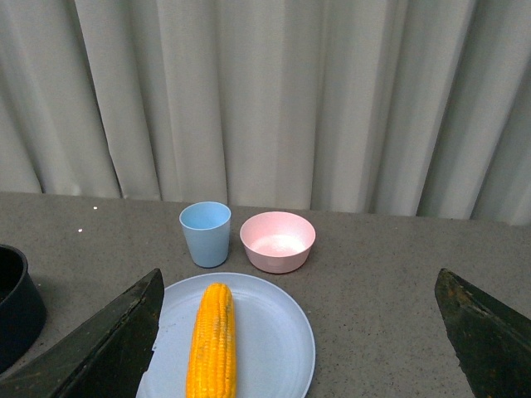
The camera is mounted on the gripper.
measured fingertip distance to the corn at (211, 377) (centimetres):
25.0
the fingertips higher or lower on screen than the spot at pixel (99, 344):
higher
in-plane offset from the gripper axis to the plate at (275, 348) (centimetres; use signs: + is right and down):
[0.3, 27.0]
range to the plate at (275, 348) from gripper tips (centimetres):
32.0
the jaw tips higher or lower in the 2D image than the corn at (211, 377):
higher
